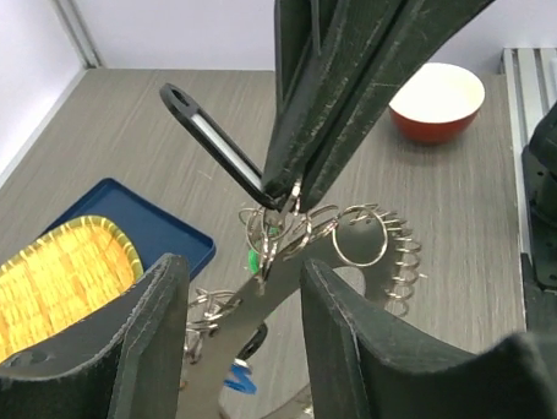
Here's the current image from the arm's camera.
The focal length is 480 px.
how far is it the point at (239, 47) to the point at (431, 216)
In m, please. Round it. 0.46 m
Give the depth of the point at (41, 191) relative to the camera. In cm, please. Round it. 68 cm
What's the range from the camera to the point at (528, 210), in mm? 547 mm
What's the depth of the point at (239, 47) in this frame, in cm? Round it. 83 cm
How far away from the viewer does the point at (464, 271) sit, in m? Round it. 0.51 m
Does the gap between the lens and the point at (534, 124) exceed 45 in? no
